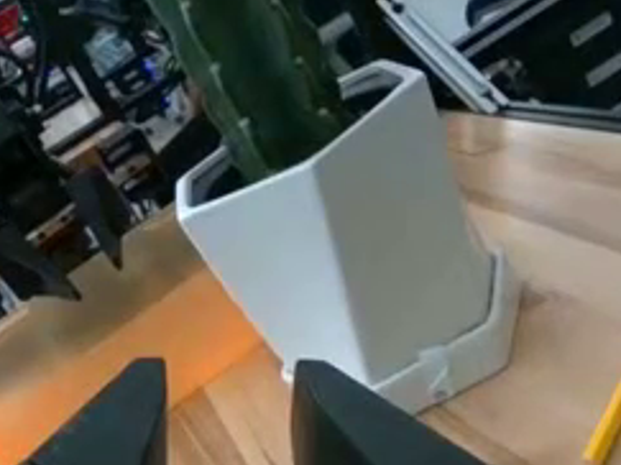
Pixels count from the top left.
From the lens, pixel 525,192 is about 57 cm away.
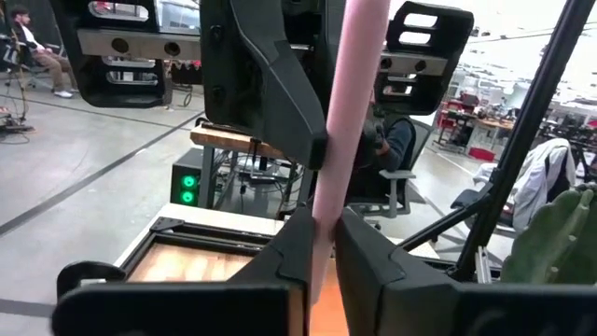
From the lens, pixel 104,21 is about 15 cm away.
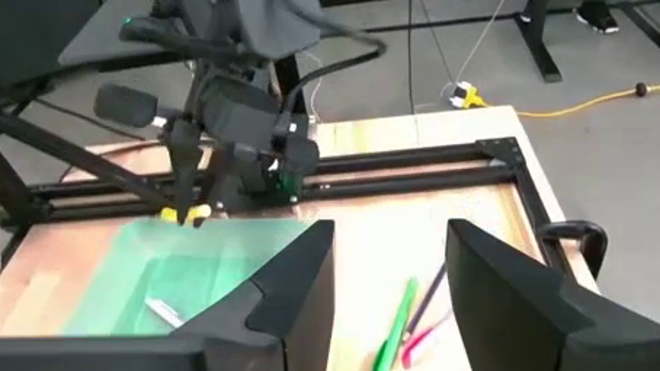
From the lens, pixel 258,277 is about 8 cm away.
